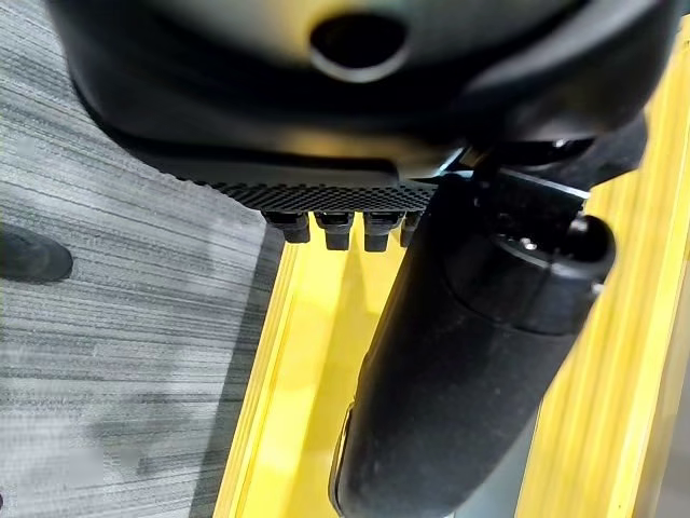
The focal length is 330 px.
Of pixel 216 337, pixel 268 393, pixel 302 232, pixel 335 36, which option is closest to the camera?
pixel 335 36

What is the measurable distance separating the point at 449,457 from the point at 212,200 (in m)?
0.582

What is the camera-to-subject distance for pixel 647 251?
0.665 feet

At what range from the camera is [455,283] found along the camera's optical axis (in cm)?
6.4

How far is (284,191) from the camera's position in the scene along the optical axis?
8.3 centimetres

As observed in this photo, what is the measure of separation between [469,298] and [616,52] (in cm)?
4.1

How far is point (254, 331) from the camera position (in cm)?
61.7

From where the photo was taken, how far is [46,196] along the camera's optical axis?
1.430ft

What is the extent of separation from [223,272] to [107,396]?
25.2 centimetres

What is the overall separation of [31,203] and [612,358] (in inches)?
25.98

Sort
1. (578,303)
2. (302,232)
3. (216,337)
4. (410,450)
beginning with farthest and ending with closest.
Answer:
1. (216,337)
2. (302,232)
3. (410,450)
4. (578,303)

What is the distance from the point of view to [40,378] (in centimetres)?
44.6

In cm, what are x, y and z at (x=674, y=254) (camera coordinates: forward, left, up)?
(19.7, -19.1, 1.3)

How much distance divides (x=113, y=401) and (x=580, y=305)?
2.091 feet

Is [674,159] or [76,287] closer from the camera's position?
[674,159]

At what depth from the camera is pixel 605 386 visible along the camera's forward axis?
0.202 meters

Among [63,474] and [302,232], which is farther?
[63,474]

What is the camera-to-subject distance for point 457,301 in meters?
0.065

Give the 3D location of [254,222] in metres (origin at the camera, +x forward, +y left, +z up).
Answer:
(0.603, 0.201, 0.097)

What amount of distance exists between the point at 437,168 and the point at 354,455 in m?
0.080

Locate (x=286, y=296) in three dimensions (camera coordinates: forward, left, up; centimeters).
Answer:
(45.9, 10.8, -3.1)

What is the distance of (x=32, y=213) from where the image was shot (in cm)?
42.8
